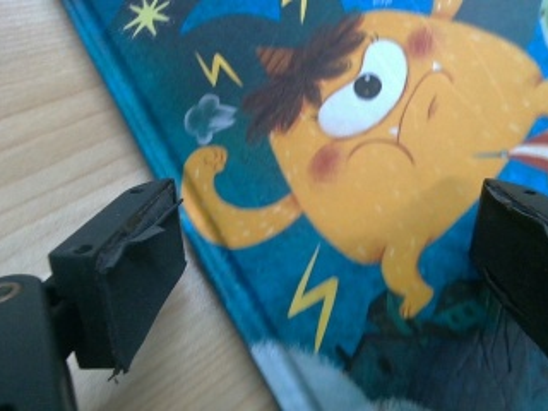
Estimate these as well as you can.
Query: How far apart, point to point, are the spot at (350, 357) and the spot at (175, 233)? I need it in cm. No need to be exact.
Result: 5 cm
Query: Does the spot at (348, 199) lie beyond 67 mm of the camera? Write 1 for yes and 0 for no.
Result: 1
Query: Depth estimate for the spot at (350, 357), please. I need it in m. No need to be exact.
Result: 0.10 m
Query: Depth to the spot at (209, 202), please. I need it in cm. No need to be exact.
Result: 11 cm
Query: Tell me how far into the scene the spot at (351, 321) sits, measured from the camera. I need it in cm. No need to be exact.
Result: 10 cm
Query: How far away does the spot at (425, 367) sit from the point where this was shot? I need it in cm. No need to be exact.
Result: 9 cm
